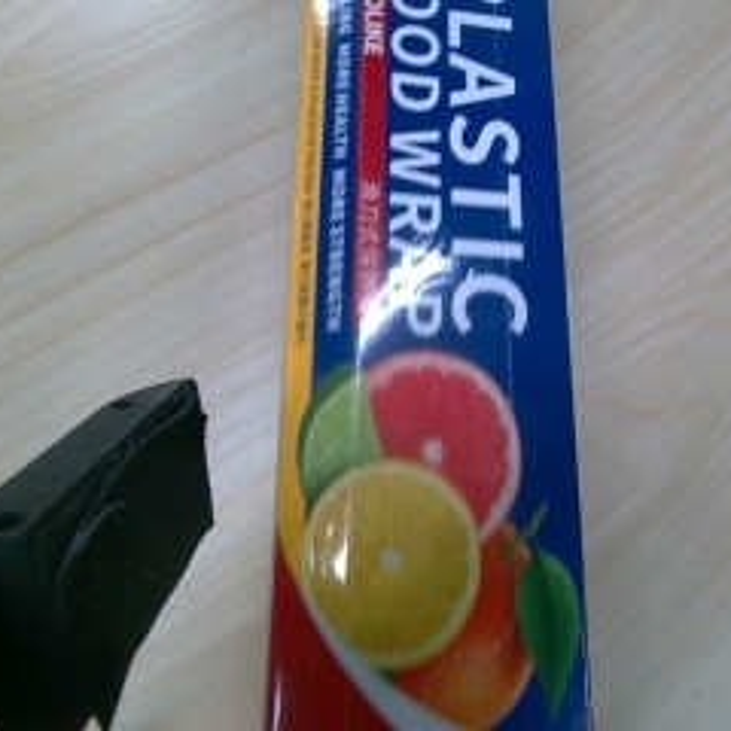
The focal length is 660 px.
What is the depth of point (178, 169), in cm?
17.3
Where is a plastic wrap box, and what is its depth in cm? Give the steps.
Position in the image: (430, 367)
Edges: (287, 365), (568, 365)
Size in the image = 568 − 287 = 281 px
Physical size ≈ 5.2 cm
Distance = focal length × physical size / size in the image = 660 × 5.2 / 281 = 12.2 cm
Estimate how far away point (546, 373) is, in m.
0.125
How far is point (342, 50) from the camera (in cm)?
13.7
